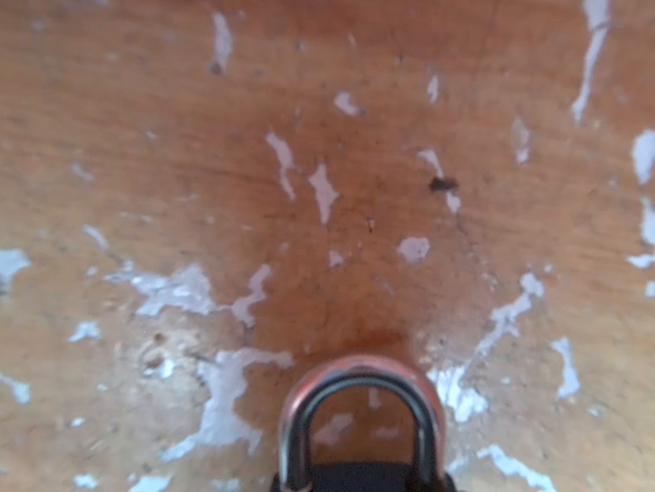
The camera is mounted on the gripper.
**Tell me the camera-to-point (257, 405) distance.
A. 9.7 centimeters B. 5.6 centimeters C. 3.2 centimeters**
A. 9.7 centimeters

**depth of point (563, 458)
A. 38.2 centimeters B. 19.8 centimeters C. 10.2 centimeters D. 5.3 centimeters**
C. 10.2 centimeters

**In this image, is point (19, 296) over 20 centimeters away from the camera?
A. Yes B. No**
B. No

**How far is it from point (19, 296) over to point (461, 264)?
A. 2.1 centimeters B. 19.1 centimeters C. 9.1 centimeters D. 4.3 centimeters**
C. 9.1 centimeters

